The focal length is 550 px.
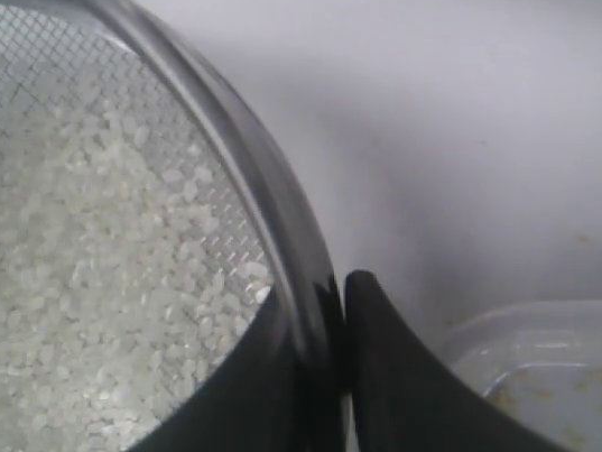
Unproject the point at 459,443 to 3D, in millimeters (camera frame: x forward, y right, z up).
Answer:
(67, 19, -26)

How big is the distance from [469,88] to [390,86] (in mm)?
19

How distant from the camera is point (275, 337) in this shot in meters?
0.094

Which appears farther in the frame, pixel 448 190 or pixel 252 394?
pixel 448 190

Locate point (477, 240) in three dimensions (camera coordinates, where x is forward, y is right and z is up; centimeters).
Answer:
(13.3, 4.3, -0.3)

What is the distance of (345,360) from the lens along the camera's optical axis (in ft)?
0.334

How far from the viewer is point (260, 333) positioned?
9.7 cm

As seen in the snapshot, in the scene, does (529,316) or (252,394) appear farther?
(529,316)

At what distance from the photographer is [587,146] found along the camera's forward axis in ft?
0.420

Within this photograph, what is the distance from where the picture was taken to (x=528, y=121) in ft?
0.428

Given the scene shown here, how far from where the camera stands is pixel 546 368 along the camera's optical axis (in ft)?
0.426

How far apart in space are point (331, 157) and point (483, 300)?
5.1 cm

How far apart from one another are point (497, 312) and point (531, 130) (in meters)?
0.044

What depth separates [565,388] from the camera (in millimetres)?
129

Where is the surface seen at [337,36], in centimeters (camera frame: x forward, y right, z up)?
(13.9, 0.9, 4.9)

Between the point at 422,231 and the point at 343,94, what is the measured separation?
0.040 m

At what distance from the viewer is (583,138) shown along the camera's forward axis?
128 millimetres

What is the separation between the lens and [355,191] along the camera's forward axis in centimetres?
13.9

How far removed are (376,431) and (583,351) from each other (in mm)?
73

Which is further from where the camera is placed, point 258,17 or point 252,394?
point 258,17
